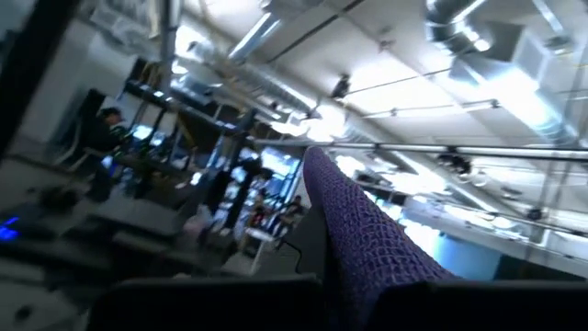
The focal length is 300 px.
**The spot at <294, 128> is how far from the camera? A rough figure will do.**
18 feet

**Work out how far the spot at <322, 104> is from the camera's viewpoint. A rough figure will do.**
16 feet

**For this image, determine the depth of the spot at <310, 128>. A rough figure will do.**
18 feet

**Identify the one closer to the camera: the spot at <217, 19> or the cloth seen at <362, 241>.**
the cloth seen at <362, 241>

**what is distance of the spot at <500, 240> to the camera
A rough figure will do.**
15 feet

